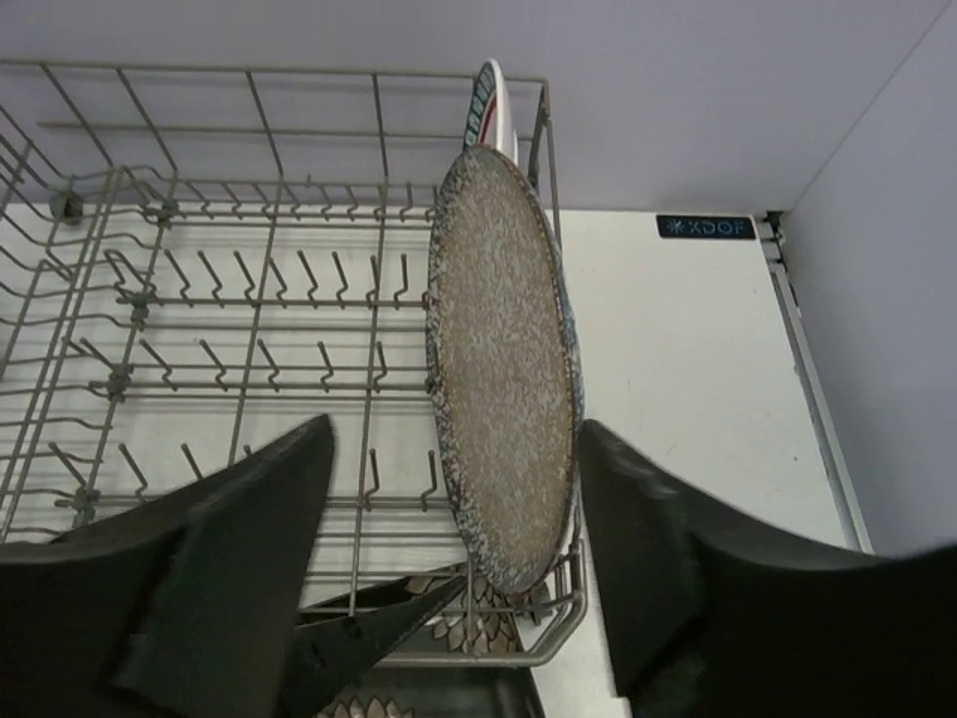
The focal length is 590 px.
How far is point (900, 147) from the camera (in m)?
0.506
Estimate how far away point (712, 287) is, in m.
0.616
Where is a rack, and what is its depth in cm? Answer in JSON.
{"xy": [190, 310], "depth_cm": 56.6}
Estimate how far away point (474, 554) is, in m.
0.414
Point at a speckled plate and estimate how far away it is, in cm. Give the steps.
Location: (500, 325)
Edges: (475, 147), (532, 586)
Span in pixels = √((532 - 475)² + (586 - 147)²) = 443 px
Physical span ≈ 25.3 cm
Depth = focal length × physical span / span in pixels = 590 × 25.3 / 443 = 33.7 cm
